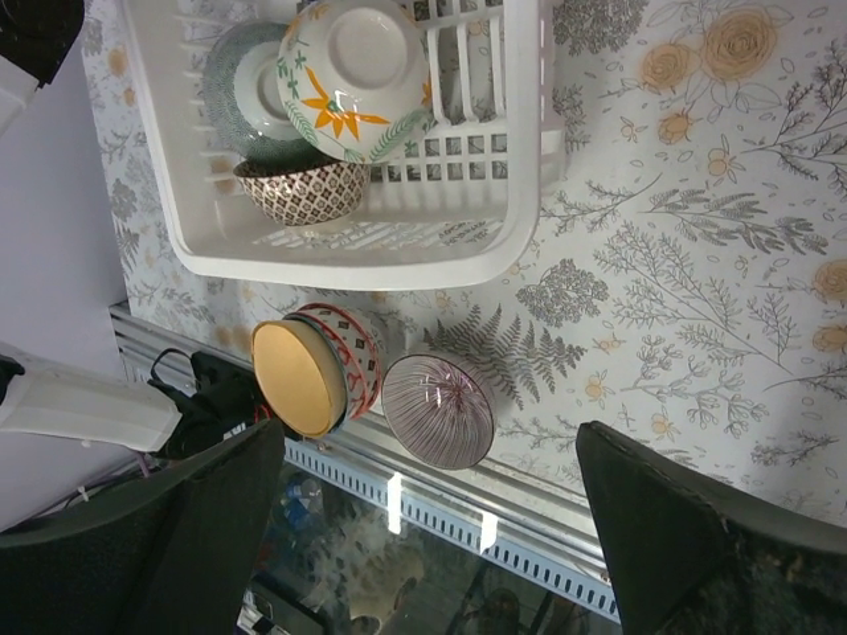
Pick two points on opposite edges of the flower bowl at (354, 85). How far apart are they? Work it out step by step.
Physical span ~ 10.7 cm
Edges: (278, 82), (429, 82)
Apparent span = 429 - 278 = 151 px
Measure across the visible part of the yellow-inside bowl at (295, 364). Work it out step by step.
Physical span ~ 11.0 cm
Edges: (272, 321), (327, 431)
Apparent span = sqrt((327 - 272)**2 + (431 - 321)**2) = 123 px
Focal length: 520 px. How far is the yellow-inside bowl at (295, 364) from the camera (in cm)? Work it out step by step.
Distance from the camera = focal length * physical span / apparent span = 520 * 11.0 / 123 = 46.5 cm
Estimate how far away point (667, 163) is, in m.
0.354
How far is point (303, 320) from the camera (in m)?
0.465
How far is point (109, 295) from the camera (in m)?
0.812
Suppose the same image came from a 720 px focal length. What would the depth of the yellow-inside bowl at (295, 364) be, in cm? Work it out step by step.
Distance from the camera = focal length * physical span / apparent span = 720 * 11.0 / 123 = 64.4 cm
